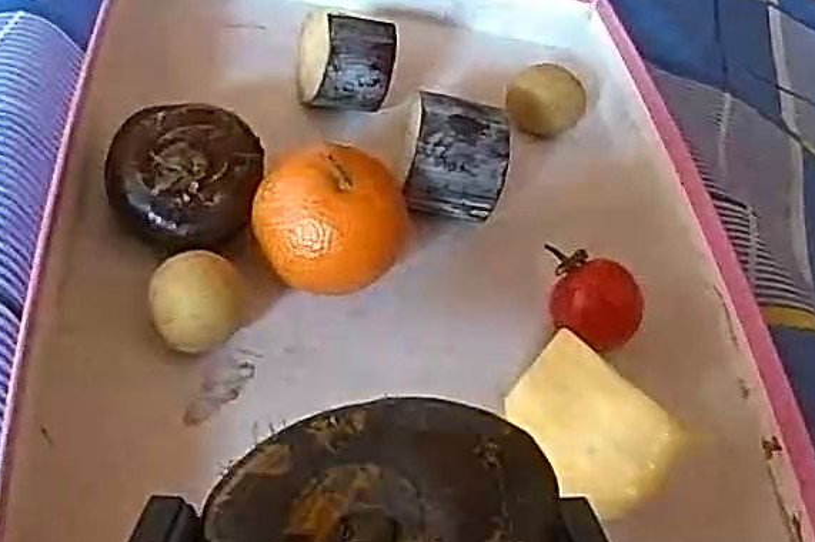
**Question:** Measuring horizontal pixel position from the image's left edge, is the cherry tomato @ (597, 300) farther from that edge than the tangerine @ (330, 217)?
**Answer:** yes

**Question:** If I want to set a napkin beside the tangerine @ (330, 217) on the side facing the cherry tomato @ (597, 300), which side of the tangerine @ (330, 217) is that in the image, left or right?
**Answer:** right

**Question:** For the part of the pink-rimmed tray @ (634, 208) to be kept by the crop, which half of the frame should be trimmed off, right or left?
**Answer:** left

